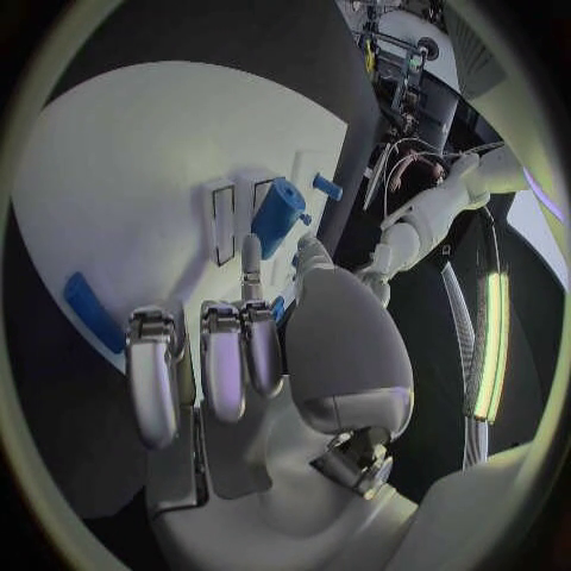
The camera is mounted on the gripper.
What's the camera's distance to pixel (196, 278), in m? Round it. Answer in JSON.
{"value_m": 0.13}

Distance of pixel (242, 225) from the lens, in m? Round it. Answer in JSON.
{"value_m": 0.13}

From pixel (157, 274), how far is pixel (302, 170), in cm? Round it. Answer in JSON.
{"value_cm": 18}

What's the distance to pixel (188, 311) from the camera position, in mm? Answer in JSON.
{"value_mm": 139}

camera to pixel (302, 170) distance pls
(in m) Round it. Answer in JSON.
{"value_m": 0.18}

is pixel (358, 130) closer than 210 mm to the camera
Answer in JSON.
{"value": false}

